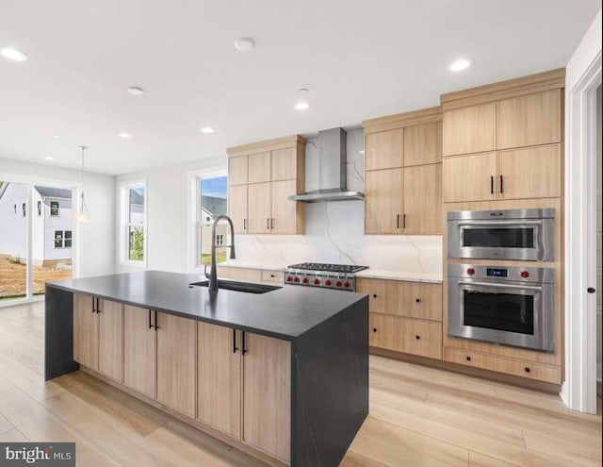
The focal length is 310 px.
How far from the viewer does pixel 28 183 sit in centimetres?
571

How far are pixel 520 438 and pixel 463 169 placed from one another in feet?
7.04

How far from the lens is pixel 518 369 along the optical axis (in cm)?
266

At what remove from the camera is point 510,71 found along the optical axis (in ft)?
8.34

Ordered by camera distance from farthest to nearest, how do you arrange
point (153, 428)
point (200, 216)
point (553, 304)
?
point (200, 216) → point (553, 304) → point (153, 428)

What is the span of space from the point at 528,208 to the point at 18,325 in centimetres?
645

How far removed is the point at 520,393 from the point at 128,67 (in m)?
4.23

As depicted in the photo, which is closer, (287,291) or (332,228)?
(287,291)

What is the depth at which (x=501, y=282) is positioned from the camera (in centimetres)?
274

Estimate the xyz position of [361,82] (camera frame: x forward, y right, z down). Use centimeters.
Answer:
(275, 54, -135)

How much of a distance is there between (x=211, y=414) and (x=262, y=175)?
3.29m

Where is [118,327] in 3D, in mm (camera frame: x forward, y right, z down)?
(2465, -1470, 756)

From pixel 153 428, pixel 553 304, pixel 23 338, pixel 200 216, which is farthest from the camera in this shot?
pixel 200 216

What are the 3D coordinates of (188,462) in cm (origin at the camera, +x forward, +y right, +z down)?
(179, -66, 134)

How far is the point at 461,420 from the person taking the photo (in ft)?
7.33

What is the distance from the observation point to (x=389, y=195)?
358 centimetres

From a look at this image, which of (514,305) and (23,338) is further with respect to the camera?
(23,338)

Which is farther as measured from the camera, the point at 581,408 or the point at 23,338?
the point at 23,338

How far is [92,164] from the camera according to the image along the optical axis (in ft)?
19.6

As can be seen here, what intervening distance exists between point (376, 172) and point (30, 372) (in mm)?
4107

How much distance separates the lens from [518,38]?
2115mm

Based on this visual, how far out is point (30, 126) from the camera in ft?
12.5

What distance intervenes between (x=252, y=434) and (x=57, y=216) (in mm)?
6701
